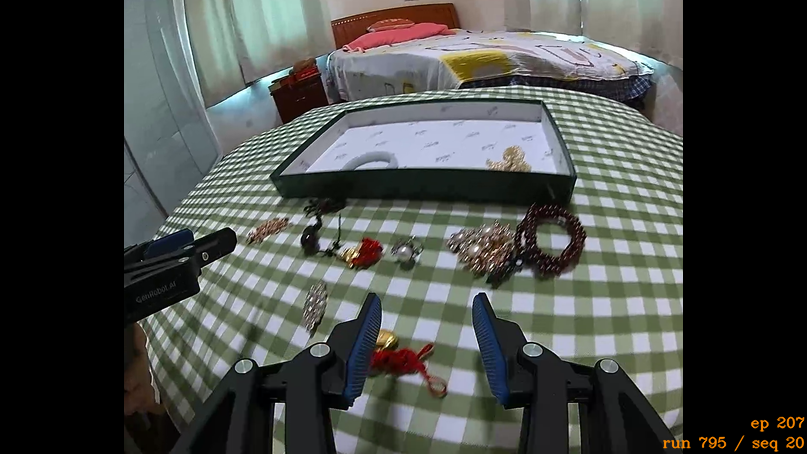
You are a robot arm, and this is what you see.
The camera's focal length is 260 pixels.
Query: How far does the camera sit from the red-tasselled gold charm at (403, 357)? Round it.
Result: I'd say 0.14 m.
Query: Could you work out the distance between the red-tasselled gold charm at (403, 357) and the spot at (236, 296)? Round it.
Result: About 0.18 m.
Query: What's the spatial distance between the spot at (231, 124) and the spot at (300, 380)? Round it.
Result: Around 2.85 m, point to point.
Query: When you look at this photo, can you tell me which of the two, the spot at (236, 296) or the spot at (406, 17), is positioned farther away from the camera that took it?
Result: I think the spot at (406, 17).
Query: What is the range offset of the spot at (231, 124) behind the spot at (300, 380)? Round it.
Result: About 2.02 m further away.
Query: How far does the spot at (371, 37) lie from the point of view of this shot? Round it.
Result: Close to 1.82 m.
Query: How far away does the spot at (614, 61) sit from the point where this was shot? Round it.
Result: Roughly 0.81 m from the viewpoint.
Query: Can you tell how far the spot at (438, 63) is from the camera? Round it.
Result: Maybe 0.60 m.
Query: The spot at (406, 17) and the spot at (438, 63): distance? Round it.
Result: My estimate is 2.28 m.
